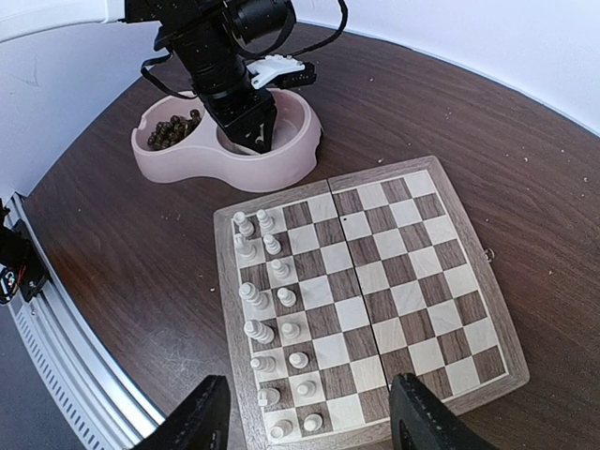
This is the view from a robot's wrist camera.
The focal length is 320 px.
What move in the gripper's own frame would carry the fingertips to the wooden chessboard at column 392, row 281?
3.4 inches to the right, 3.6 inches down and 7.7 inches forward

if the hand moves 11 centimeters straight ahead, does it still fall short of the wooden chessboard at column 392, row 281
yes

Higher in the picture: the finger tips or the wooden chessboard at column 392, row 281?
the wooden chessboard at column 392, row 281

